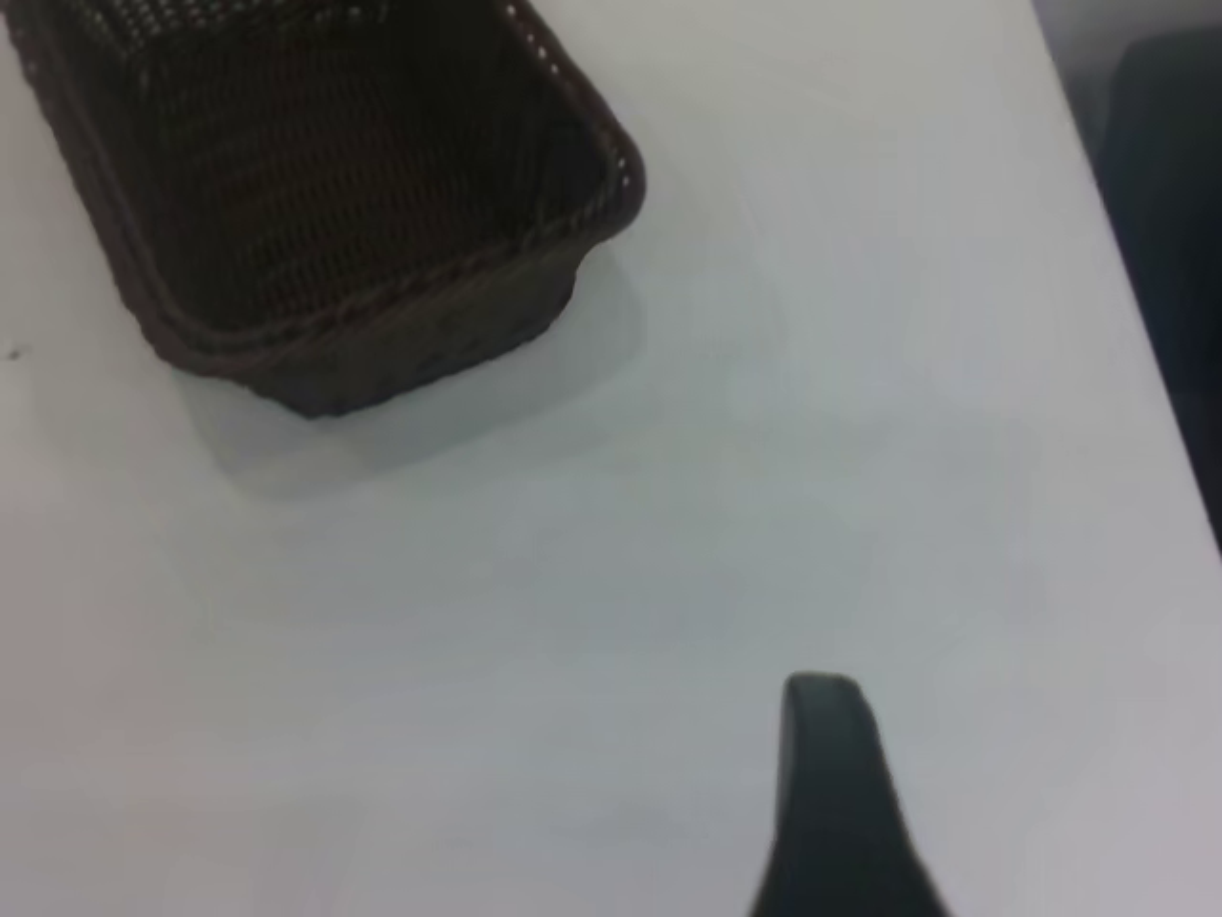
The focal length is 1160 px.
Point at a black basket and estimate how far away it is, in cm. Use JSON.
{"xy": [327, 191], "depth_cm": 55.0}
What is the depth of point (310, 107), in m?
0.576
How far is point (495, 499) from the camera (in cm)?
49.0
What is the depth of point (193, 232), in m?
0.517
